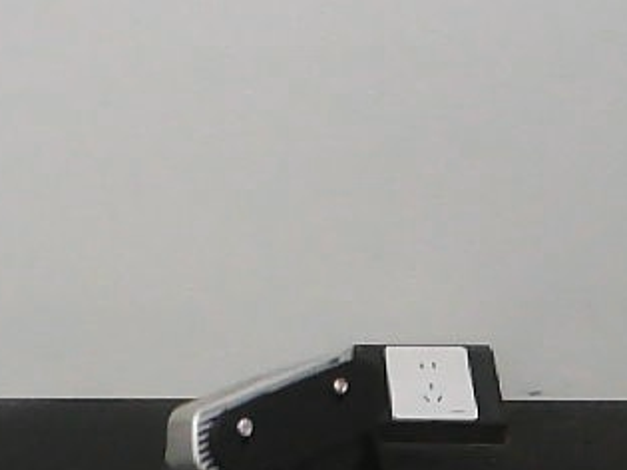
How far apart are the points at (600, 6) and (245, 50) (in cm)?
33.0
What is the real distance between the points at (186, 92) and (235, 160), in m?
0.082
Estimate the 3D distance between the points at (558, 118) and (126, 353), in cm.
49.8
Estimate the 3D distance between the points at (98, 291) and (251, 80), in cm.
26.9
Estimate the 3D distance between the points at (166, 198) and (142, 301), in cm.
11.7
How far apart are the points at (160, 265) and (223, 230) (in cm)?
7.6
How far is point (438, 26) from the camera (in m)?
0.915
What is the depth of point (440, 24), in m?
0.915
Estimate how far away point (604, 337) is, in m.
1.053
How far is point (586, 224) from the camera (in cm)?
100.1
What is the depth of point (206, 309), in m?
1.037
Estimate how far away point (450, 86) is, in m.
0.939
